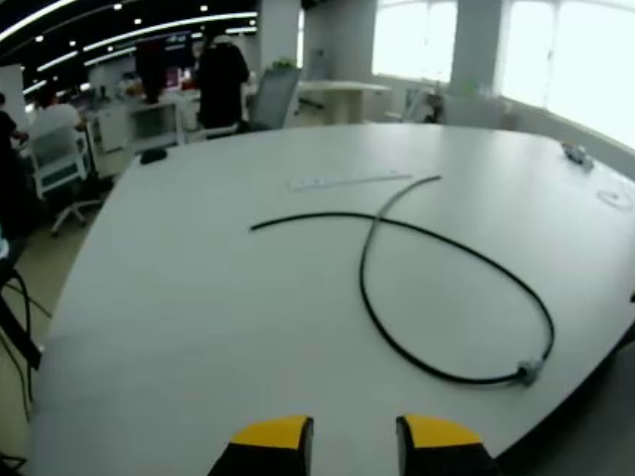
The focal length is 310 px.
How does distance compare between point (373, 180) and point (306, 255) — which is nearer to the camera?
point (306, 255)

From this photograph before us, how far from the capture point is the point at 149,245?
361 mm

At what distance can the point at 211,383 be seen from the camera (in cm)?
23.0

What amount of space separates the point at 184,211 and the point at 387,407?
35.3 cm

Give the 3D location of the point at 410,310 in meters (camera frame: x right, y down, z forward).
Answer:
(0.087, 0.068, 0.281)

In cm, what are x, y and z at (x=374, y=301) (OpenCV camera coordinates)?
(5.4, 6.0, 29.0)

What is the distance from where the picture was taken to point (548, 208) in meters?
0.421

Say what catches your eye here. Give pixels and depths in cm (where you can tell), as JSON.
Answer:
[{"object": "white power strip", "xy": [361, 178], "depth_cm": 45.9}, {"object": "small grey cable gland", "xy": [527, 372]}, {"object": "black cable", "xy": [386, 238]}]

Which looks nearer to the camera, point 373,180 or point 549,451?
point 549,451

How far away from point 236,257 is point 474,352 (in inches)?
10.29

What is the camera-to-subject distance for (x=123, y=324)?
0.273 m

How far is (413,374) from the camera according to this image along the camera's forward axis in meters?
0.231

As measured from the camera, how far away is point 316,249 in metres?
0.346

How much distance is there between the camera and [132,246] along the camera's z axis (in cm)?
36.1

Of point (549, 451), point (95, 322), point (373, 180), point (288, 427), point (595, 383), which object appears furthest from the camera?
point (373, 180)

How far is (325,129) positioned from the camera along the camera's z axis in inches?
23.94

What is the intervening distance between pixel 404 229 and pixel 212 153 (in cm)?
37.4

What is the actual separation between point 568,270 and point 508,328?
0.160 meters
